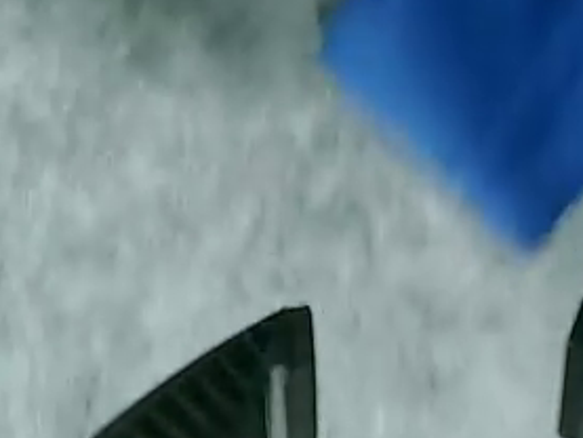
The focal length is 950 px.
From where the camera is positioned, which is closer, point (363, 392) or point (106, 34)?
point (106, 34)

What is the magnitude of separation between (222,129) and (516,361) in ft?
0.226

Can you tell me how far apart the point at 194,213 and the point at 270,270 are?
0.017m

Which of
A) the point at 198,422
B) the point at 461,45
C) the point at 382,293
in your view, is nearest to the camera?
the point at 198,422

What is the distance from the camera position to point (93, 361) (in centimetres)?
18.4

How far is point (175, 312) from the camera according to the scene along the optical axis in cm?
17.8

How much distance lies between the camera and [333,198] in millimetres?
166

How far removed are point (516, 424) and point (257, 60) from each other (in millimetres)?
84

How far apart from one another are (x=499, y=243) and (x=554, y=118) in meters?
0.026

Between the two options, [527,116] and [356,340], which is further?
[356,340]

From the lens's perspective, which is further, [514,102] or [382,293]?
[382,293]

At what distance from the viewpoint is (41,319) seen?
0.181m

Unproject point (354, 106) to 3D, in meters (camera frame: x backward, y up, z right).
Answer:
(-0.159, 0.019, 0.011)

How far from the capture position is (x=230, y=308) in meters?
0.176

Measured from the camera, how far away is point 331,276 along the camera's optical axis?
17.2 cm

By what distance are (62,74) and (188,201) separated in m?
0.030

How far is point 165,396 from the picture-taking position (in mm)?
113

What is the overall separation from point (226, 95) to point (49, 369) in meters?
0.065

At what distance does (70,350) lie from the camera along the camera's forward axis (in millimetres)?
183

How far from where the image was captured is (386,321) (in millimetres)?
174

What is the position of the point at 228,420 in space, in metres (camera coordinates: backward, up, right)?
(-0.110, -0.023, -0.007)

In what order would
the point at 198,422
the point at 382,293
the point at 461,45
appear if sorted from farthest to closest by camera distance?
the point at 382,293 → the point at 461,45 → the point at 198,422

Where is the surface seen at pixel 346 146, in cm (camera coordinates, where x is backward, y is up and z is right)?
(-16.2, 1.2, 0.9)
